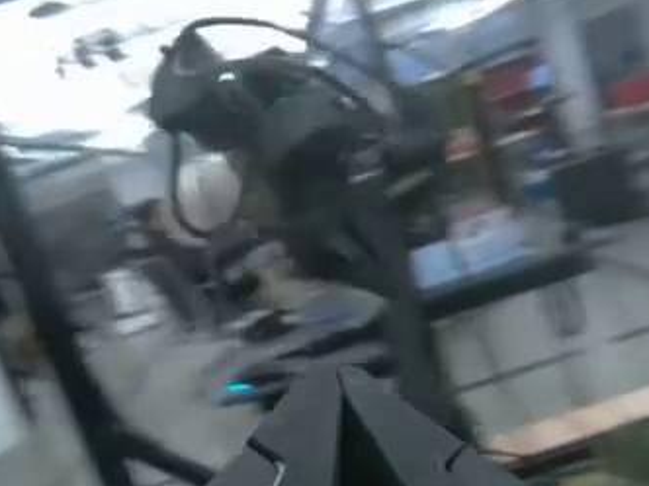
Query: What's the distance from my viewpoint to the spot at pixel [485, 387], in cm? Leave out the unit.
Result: 312.3
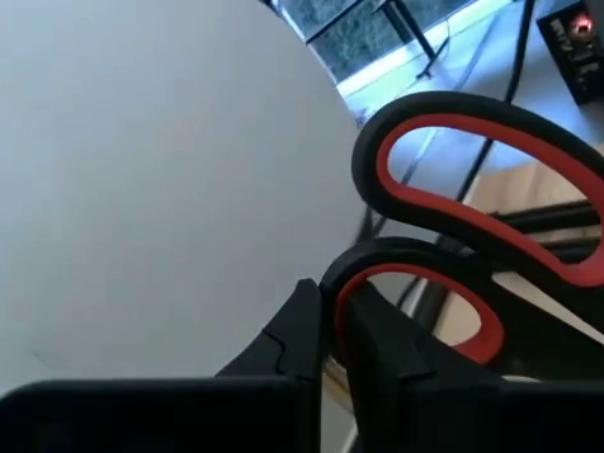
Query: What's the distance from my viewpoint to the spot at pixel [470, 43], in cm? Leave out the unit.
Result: 330.8
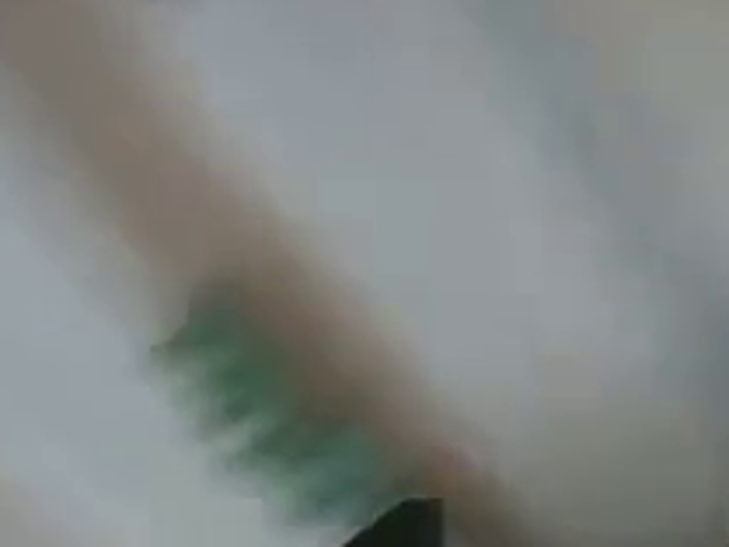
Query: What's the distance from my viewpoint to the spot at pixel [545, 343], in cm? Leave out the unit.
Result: 19.6
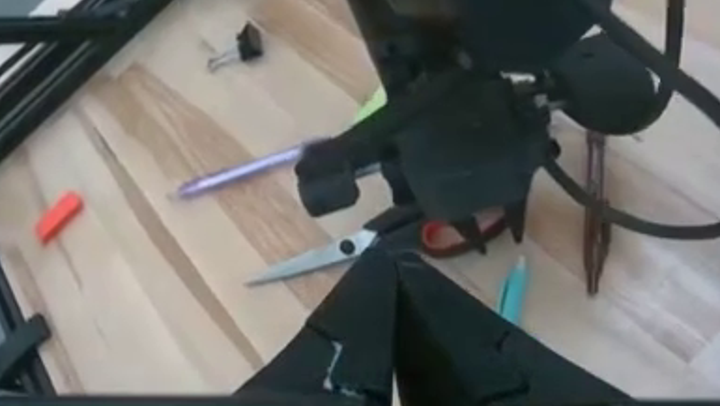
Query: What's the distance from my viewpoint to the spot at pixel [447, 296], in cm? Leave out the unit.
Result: 8.6
